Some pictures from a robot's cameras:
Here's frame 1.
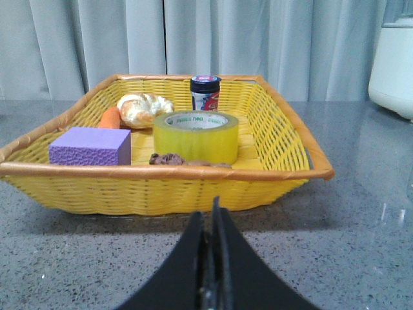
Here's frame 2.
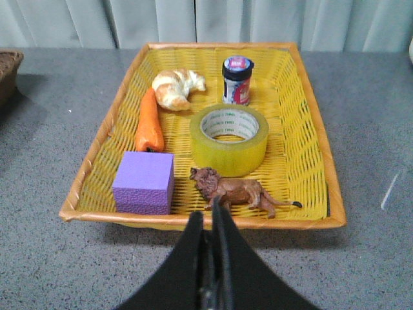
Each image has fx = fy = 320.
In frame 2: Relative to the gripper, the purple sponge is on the left.
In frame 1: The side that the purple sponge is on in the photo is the left.
